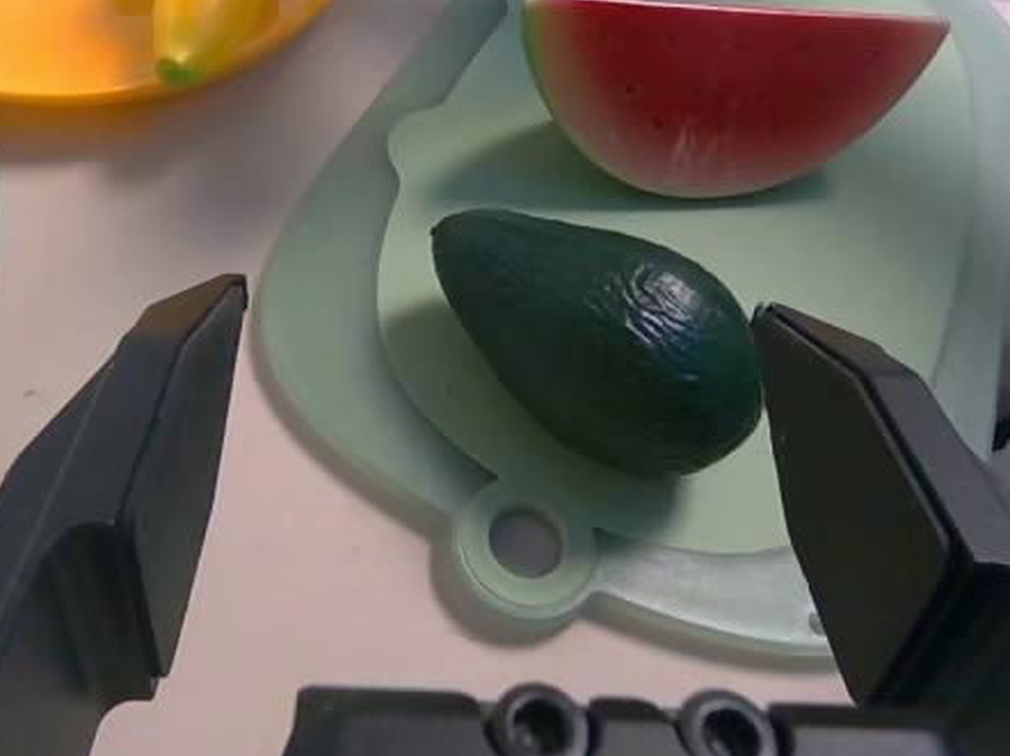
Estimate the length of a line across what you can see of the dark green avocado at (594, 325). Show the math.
True size: about 5.2 cm
Edge pixels: (552, 432), (630, 237)
Size in pixels = sqrt((630 - 552)^2 + (432 - 237)^2) = 210 px
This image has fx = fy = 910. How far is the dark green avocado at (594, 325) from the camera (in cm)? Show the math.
Depth = focal length * true size / size in pixels = 910 * 5.2 / 210 = 22.5 cm
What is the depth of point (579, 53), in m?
0.266
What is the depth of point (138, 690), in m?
0.090
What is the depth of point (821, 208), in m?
0.304
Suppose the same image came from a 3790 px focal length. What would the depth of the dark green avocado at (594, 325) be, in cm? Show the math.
Depth = focal length * true size / size in pixels = 3790 * 5.2 / 210 = 93.8 cm
